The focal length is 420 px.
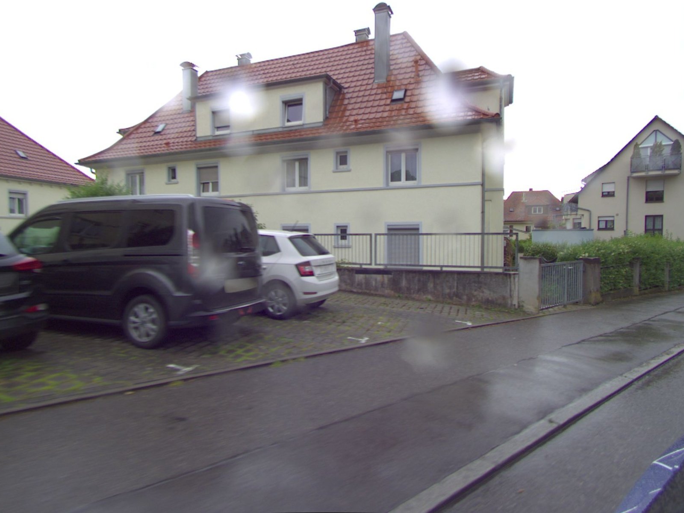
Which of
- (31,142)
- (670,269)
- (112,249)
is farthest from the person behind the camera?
(31,142)

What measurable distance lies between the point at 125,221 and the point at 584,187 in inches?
1597

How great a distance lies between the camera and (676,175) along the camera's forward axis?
34.1 meters

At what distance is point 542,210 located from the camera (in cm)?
6200

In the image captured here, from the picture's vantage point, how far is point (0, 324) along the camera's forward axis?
4.02m

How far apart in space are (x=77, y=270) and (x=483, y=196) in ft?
40.7

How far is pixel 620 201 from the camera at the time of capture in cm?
3631

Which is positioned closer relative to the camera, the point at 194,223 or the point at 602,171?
the point at 194,223

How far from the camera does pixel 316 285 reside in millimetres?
7126

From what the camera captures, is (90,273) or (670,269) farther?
(670,269)

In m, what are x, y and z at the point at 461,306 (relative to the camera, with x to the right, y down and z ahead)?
(2.59, 1.04, 9.31)

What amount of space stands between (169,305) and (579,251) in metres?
11.2

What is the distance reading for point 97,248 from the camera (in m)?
5.23

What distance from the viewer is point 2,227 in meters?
4.08

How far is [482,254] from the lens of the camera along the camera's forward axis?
1435 cm

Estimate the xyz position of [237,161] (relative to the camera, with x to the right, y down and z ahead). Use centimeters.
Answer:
(-435, -378, 1745)

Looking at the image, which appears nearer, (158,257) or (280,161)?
(158,257)

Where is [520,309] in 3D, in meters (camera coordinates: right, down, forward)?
(3.93, 1.13, 9.56)

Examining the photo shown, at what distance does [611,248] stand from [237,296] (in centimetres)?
1154

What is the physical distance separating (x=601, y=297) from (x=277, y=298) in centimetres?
921

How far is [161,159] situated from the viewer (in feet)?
61.5

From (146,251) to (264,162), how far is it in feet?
41.4

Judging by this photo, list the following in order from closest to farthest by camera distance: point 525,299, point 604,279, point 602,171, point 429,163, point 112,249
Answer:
1. point 112,249
2. point 525,299
3. point 604,279
4. point 429,163
5. point 602,171
